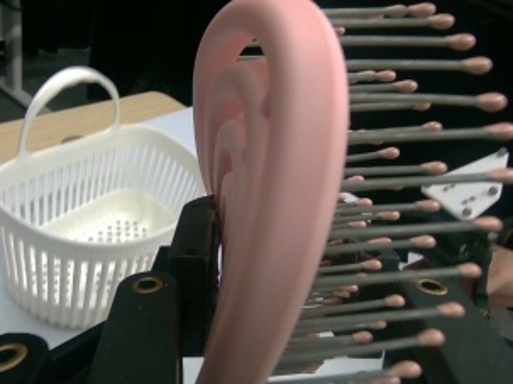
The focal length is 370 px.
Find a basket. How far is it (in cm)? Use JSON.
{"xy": [90, 197], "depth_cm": 33.5}
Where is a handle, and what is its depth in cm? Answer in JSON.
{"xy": [75, 75], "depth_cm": 24.4}
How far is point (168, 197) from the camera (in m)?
0.36
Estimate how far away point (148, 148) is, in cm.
34.3
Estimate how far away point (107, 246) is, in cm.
21.9
